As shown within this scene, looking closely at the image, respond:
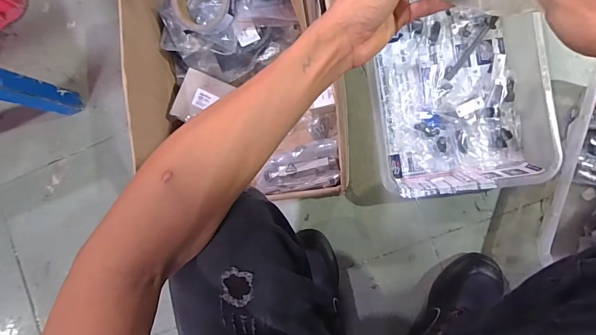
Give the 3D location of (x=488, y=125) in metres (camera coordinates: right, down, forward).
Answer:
(0.327, -0.072, 0.623)

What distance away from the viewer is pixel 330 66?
30.4 cm

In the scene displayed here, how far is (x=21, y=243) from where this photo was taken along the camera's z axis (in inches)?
28.59

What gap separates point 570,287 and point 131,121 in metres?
0.55

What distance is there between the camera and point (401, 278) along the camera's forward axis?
2.137ft

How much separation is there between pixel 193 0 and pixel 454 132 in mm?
493

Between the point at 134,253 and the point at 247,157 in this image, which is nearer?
the point at 134,253

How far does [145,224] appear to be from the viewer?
0.755 feet

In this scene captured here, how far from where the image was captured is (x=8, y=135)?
2.359 feet

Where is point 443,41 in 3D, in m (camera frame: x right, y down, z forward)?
(0.257, -0.222, 0.642)

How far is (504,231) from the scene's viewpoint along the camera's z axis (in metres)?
0.62

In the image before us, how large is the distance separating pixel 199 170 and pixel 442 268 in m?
0.53

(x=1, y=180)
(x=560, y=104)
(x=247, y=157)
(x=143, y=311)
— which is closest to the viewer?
(x=143, y=311)

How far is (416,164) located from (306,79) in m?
0.41

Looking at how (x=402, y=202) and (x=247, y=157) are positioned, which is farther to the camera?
(x=402, y=202)

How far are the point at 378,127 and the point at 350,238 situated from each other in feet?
0.69

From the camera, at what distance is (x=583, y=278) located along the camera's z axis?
0.29 m

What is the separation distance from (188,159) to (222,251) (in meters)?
0.07

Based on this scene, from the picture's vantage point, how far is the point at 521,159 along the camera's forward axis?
2.031 feet

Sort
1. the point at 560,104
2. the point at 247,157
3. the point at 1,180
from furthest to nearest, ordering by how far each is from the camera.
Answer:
the point at 1,180
the point at 560,104
the point at 247,157

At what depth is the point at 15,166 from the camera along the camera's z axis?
2.402 feet

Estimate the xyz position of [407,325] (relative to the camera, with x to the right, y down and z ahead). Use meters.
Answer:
(0.193, 0.278, 0.637)
